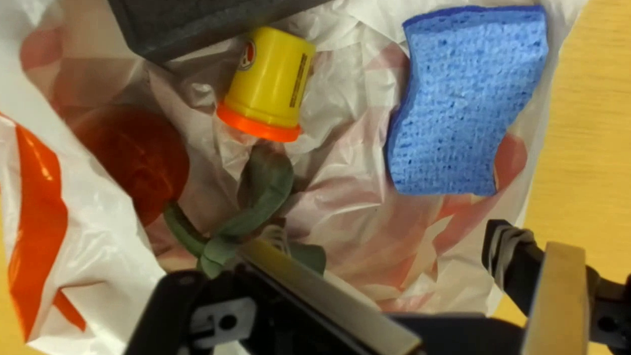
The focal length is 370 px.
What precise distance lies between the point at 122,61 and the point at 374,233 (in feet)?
0.665

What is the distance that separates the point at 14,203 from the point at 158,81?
101mm

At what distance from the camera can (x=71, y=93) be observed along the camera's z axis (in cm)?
21.5

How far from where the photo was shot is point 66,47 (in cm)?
20.2

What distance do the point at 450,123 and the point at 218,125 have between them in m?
0.144

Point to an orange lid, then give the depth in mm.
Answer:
[260,124], 206 mm

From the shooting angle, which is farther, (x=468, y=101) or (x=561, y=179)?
(x=561, y=179)

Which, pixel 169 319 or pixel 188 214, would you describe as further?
pixel 188 214

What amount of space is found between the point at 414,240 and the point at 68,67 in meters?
0.248

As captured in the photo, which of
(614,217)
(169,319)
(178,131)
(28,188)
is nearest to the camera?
(169,319)

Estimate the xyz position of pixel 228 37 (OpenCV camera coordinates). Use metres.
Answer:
(-0.046, -0.074, 0.196)

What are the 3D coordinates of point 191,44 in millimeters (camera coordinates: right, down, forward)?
(-62, -67, 187)

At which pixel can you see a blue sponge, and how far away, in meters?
[465, 102], 0.214 meters

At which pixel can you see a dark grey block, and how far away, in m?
(195, 21), 0.175 m

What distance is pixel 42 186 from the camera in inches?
7.82

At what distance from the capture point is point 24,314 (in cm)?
19.8

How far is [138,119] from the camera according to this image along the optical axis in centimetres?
22.2

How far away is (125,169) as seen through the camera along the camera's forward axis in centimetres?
20.7

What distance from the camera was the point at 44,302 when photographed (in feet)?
0.667

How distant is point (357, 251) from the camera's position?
280 mm
